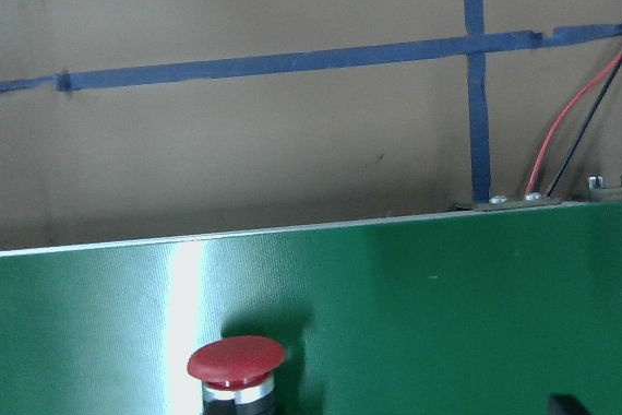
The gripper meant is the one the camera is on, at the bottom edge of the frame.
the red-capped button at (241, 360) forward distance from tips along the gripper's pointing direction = 1.8in
